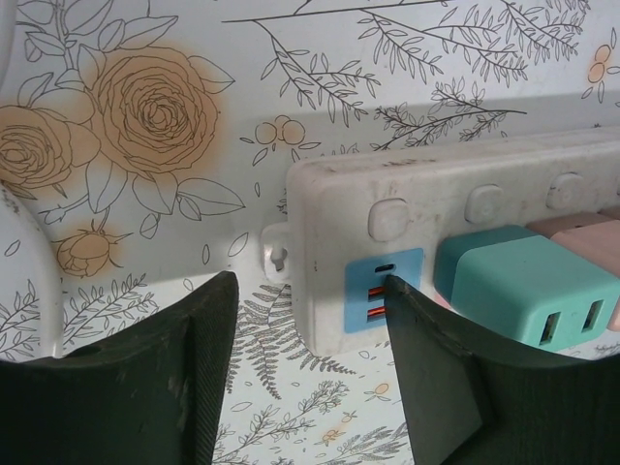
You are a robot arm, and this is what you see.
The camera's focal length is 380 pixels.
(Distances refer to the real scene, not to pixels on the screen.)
The distance separating the spot at pixel (302,353) and the spot at pixel (511,336) is roughly 0.102 m.
The camera depth at the spot at pixel (276,347) is 0.185 m.
The spot at pixel (161,226) is more remote from the camera than the spot at pixel (511,336) by 0.022 m.
The distance from the camera to the spot at pixel (151,155) is 0.132 m.
From the camera's viewpoint, the closer of the spot at pixel (454,409) and the spot at pixel (170,99) is the spot at pixel (454,409).
